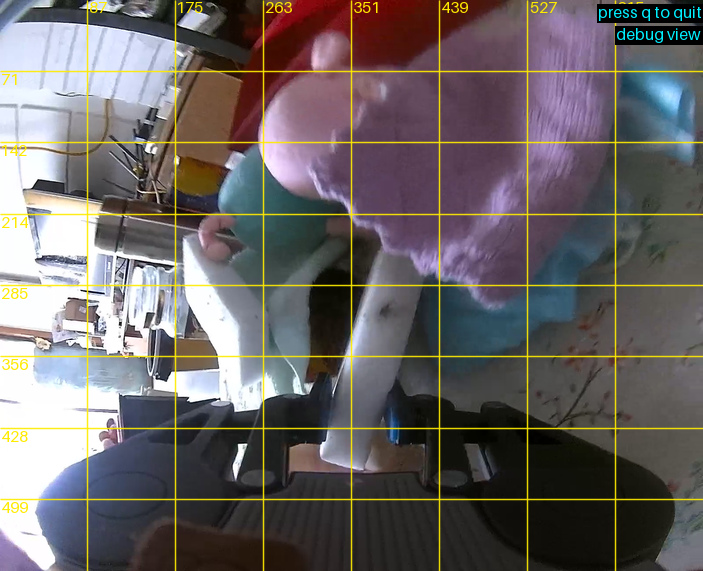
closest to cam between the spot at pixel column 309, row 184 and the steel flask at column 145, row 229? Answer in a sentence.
The spot at pixel column 309, row 184 is closest.

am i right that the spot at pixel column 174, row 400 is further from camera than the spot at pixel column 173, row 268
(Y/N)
Y

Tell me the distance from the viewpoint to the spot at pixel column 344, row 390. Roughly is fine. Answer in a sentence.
That's 0.11m.

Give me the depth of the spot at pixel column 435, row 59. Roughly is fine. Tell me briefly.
Roughly 0.09m from the viewpoint.

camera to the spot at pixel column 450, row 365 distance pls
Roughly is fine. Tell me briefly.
About 0.15m.

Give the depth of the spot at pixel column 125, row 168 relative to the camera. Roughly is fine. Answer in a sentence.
The camera is 0.94m from the spot at pixel column 125, row 168.

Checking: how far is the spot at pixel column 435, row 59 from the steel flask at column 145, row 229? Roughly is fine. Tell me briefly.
Straight line: 0.30m.

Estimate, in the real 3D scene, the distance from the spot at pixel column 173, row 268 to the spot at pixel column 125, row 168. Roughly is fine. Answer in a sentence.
It comes to 1.05m.

